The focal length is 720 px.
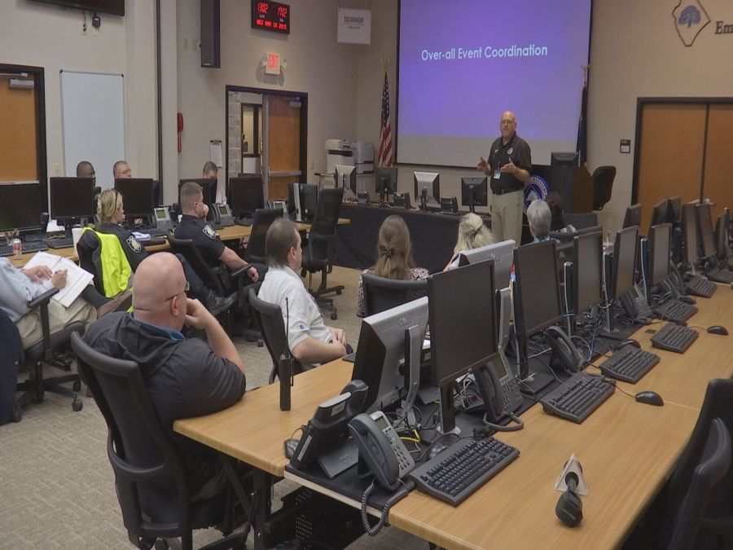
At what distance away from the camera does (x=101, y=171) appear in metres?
8.17

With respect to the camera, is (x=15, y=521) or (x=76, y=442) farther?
(x=76, y=442)

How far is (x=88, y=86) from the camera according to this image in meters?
7.95

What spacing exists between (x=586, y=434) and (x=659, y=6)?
7.98 metres

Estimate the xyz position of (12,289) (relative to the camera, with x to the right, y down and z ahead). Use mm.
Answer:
(-1974, 82, 4008)

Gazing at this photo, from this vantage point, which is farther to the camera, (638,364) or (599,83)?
(599,83)

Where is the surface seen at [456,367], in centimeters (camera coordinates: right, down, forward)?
(29, 29, 228)

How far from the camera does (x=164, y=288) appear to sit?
7.66ft

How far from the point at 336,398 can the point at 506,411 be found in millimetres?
724

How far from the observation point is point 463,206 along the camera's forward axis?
9.34m

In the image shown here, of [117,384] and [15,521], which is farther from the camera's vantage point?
[15,521]

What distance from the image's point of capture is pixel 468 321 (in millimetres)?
2355

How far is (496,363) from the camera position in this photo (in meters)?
2.64

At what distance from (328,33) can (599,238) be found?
848 centimetres

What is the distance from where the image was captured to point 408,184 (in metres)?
11.4

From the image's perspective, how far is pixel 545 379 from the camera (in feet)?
9.71

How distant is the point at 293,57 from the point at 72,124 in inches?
148

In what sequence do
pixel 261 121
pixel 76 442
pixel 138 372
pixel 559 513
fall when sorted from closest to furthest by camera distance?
pixel 559 513, pixel 138 372, pixel 76 442, pixel 261 121

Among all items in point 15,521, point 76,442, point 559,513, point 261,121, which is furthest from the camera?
point 261,121

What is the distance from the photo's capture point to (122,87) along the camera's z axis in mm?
8289

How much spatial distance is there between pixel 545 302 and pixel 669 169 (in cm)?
700

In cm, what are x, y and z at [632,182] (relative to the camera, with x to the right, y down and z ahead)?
(345, -119, 932)

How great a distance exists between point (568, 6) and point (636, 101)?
5.02ft
